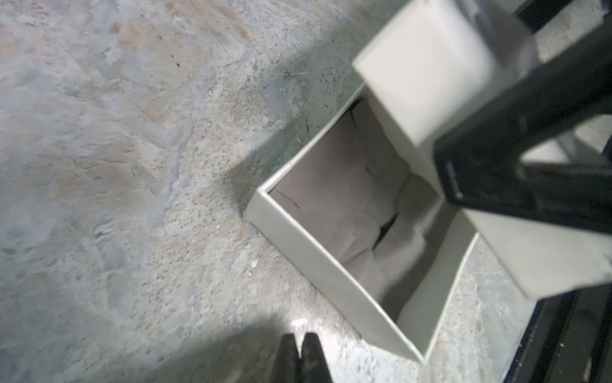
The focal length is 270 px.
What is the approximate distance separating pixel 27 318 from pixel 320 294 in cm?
9.6

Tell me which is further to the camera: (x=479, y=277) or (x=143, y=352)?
(x=479, y=277)

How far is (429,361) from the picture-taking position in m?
0.124

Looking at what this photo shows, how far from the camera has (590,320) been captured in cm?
16.6

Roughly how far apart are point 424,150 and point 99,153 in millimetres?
110

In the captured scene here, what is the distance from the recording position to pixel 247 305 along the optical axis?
0.103m

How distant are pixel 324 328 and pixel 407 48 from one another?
0.096 meters

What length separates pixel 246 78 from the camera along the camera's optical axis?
0.127 m

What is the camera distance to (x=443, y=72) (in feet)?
0.223

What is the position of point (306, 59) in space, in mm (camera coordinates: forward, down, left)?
(142, -65, 0)

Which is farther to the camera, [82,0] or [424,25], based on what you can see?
[82,0]

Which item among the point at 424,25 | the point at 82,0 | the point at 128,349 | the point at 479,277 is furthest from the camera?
the point at 479,277

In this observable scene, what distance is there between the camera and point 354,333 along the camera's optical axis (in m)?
0.115

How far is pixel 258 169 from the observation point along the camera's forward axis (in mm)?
118

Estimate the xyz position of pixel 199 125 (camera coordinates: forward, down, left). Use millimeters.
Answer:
(113, -26, 45)

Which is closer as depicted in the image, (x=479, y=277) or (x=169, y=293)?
(x=169, y=293)

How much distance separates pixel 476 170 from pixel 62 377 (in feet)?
0.419

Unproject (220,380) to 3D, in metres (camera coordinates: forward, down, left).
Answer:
(0.094, 0.061, 0.029)

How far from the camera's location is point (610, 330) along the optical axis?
170 mm

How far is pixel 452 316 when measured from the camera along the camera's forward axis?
0.135m

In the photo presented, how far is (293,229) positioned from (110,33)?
0.352 feet

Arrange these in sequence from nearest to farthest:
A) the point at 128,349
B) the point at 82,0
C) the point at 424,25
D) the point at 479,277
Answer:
the point at 424,25, the point at 128,349, the point at 82,0, the point at 479,277

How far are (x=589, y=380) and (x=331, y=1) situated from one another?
245 mm
